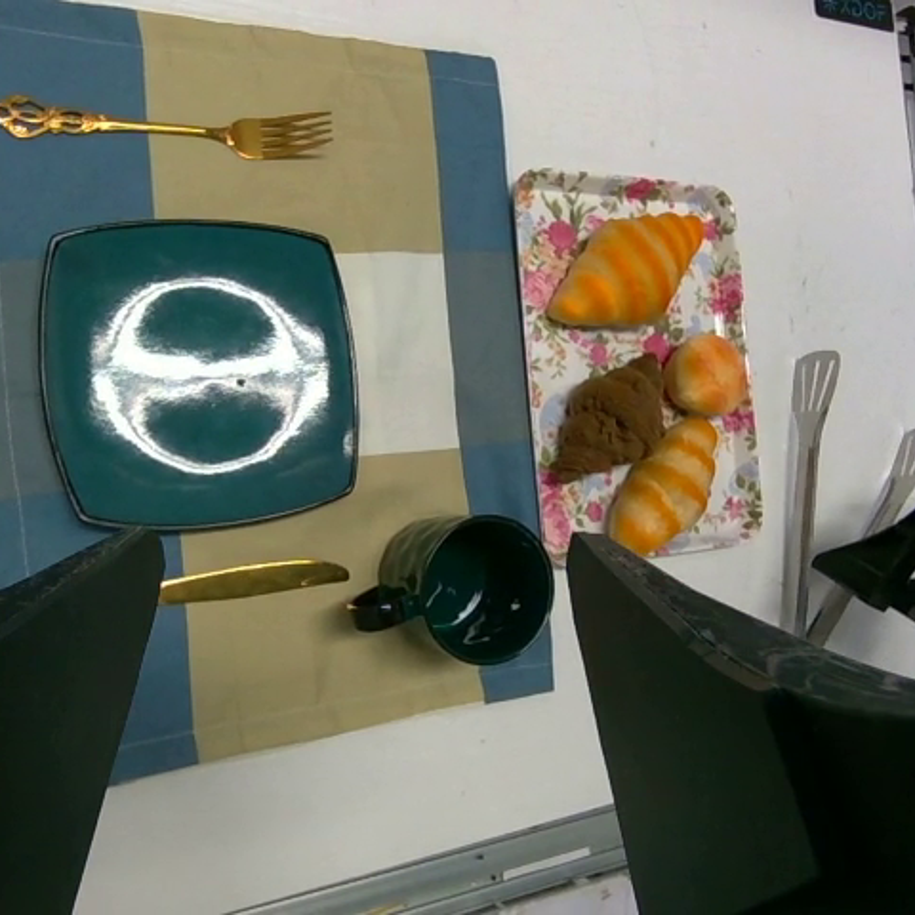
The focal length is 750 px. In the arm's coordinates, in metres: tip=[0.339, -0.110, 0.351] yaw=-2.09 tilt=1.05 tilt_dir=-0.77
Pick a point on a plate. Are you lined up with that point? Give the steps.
Plate: pixel (199, 372)
Where the gripper would land if lowered vertically: (168, 546)
Gap right in the image ≈ 0.012 m
Gap up in the image ≈ 0.105 m
Image right, in the arm's axes = (cos(yaw), sin(yaw)) = (cos(-2.09), sin(-2.09)) = (-0.496, -0.868)
Image up, in the arm's axes = (-sin(yaw), cos(yaw)) = (0.868, -0.496)
Move = gap right × image right + gap up × image up = 0.012 × (-0.496, -0.868) + 0.105 × (0.868, -0.496) = (0.085, -0.062) m
New position = tip + move = (0.339, -0.110) + (0.085, -0.062) = (0.424, -0.172) m
Length of the move = √(0.085² + (-0.062)²) = 0.105 m
Lined up (within 0.02 m)? 0.105 ≥ 0.02, so no
